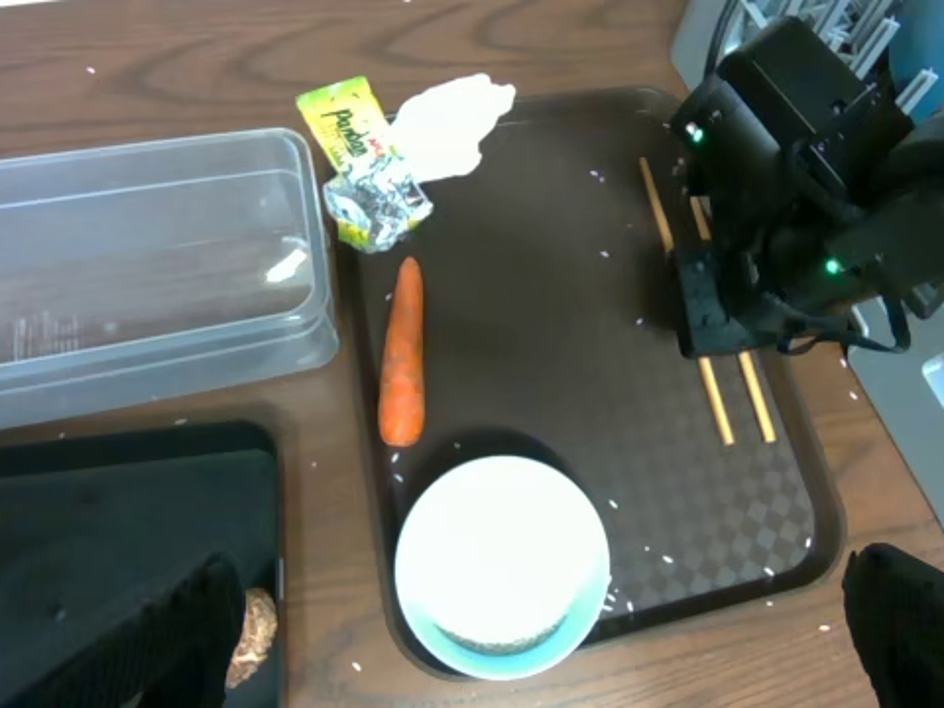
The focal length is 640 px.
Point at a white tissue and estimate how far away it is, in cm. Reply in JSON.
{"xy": [447, 117], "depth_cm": 49.1}
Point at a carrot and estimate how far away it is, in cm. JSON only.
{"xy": [404, 406], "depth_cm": 40.4}
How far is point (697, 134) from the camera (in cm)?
29.2
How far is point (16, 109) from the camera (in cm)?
48.6
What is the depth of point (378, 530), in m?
0.401
